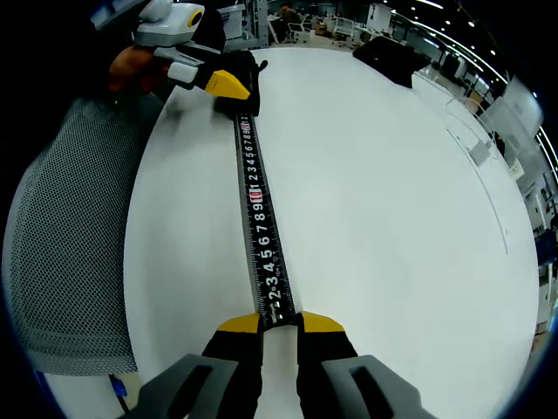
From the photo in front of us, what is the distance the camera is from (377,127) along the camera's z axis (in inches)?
7.70

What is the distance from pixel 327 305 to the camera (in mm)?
125

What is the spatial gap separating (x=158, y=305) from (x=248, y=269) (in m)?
0.09

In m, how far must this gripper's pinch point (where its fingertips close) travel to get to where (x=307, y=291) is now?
0.02

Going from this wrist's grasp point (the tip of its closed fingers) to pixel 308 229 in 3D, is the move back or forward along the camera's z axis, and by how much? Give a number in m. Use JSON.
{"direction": "forward", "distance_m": 0.022}

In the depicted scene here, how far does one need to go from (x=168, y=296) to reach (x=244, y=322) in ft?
0.27

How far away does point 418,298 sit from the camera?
0.12 metres

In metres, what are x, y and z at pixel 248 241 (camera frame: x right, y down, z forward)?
(-0.024, 0.015, 0.137)

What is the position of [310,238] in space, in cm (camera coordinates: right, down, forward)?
(2.4, 1.4, 14.4)

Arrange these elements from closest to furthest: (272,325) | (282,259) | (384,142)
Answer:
1. (272,325)
2. (282,259)
3. (384,142)

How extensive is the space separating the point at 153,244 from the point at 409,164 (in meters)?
0.29

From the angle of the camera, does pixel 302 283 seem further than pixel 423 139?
No

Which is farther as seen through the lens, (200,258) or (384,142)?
(384,142)

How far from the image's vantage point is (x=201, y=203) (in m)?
0.16

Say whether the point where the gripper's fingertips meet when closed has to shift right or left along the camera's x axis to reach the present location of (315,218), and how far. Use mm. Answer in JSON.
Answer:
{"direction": "right", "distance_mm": 24}

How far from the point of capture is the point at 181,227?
0.490 feet

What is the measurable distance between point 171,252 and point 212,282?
0.157 feet

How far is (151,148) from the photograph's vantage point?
19.2 cm

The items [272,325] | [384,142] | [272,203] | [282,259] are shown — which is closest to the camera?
[272,325]

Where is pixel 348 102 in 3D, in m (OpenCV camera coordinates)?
(0.098, -0.173, 0.215)

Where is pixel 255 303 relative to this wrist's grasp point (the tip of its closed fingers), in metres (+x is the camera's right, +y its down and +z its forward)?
(-0.023, -0.001, 0.001)

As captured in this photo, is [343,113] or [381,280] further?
[343,113]

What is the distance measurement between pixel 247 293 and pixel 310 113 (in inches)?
8.44

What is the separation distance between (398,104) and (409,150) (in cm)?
13.0

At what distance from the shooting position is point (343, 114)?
0.665 ft

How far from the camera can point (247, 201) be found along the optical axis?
147 mm

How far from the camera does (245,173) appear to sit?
0.16 metres
